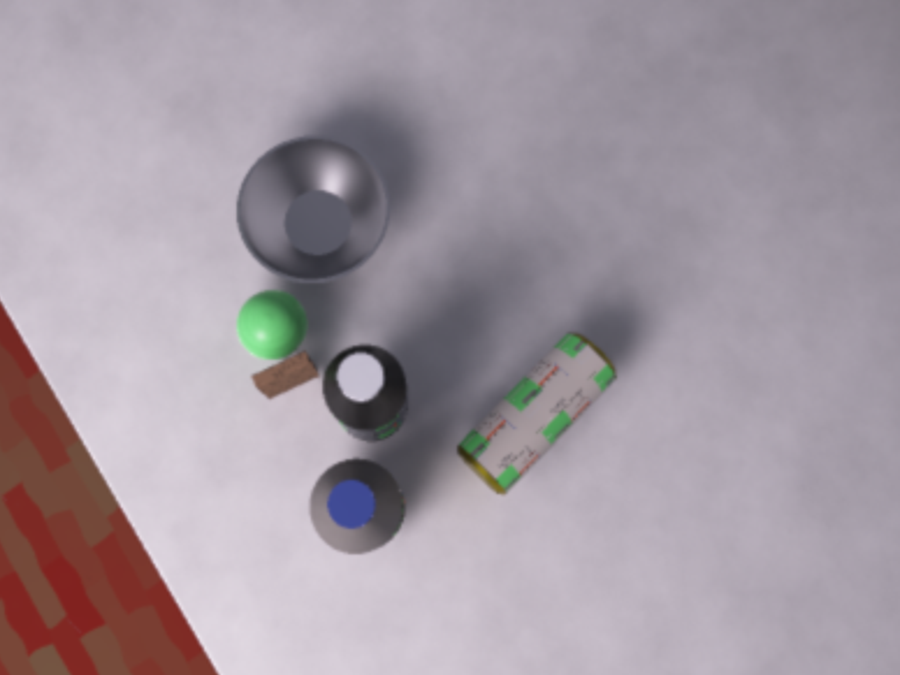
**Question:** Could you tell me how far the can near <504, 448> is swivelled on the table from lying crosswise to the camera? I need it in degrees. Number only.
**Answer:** 45

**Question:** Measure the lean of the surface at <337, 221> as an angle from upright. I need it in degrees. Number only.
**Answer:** 89

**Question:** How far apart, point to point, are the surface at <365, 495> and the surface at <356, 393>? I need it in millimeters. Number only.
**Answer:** 67

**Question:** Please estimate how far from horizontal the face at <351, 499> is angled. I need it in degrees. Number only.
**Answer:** 0

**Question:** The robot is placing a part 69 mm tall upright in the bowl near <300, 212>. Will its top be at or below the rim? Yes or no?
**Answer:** No

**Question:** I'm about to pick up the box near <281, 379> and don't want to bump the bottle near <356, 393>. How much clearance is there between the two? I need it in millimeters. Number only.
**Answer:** 19

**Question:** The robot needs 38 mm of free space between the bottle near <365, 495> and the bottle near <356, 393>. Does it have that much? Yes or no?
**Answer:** No

